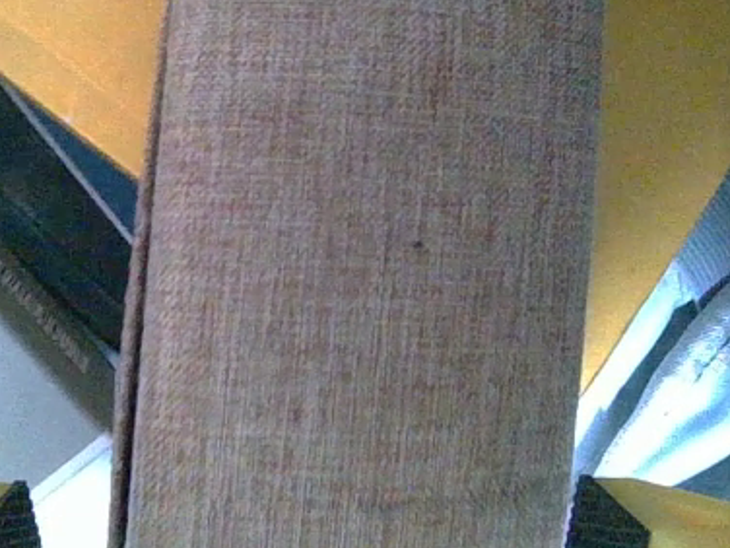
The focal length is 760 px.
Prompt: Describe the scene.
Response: A large, flat-looking object covered in brownish-grey woven fabric fills the middle of the view, with a small dark spot on it. Yellow-orange surfaces show behind it, with dark and grey items on the left and shiny pale blue-silver material on the right. Dark gripper tips show at the two bottom corners.

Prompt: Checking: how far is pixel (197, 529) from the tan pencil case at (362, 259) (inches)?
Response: About 1.3 inches.

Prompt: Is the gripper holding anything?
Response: No clear grip visible

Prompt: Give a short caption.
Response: Woven brownish-grey object among yellow surfaces

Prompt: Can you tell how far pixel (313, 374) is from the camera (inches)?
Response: About 3.2 inches.

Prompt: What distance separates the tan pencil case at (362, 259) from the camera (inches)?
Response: About 3.2 inches.

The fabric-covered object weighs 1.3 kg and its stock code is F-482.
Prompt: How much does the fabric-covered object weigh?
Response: 1.3 kg

